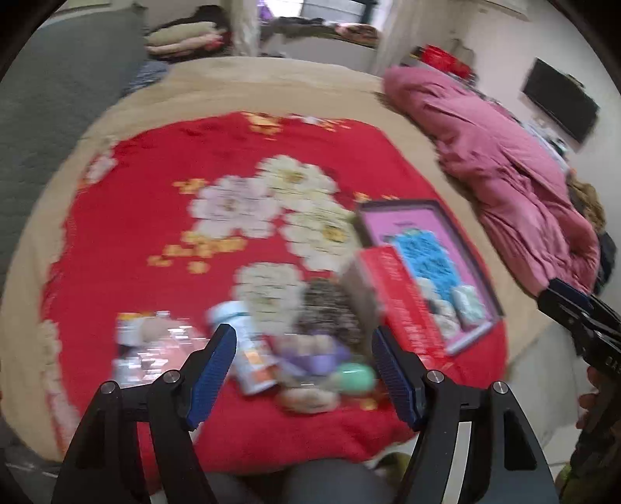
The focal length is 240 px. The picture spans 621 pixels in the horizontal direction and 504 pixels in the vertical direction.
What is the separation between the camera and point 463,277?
0.41 metres

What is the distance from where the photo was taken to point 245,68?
94.3 centimetres

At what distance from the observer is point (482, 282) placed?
15.47 inches

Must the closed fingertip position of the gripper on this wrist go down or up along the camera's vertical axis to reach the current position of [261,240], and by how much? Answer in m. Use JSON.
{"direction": "up", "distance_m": 0.073}

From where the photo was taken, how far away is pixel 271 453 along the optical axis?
0.22 metres

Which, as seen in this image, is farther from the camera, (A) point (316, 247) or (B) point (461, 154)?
(B) point (461, 154)

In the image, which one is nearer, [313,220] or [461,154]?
[313,220]

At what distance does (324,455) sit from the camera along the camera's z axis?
0.739ft

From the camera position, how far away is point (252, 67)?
966 mm

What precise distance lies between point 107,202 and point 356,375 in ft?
1.79

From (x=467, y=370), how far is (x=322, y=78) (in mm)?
1362

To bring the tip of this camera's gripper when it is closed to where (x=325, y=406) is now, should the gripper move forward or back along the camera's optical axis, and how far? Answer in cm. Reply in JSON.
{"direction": "forward", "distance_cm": 10.0}

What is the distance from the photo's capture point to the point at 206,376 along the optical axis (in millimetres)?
79

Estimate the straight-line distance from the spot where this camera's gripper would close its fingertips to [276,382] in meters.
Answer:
0.14

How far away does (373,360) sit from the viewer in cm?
27.5

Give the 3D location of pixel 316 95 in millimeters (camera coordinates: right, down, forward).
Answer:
(41, -692, 799)

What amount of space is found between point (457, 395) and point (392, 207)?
44.6cm

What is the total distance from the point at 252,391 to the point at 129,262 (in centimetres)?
27.5

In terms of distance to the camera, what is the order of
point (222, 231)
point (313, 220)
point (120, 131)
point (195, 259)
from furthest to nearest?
1. point (120, 131)
2. point (313, 220)
3. point (222, 231)
4. point (195, 259)

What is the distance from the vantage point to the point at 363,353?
28.0 cm

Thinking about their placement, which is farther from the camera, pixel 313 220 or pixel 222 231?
pixel 313 220

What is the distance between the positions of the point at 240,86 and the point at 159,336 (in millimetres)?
983

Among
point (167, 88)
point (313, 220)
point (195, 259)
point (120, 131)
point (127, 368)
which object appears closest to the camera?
point (127, 368)

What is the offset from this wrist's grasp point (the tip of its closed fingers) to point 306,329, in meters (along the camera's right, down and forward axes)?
(0.001, 0.041, 0.145)

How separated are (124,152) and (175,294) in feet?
1.45

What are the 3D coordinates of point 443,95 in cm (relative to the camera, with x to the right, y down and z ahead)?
(61.0, -75.7, 73.5)

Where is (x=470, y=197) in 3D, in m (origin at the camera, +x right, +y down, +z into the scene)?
(0.511, -0.211, 0.600)
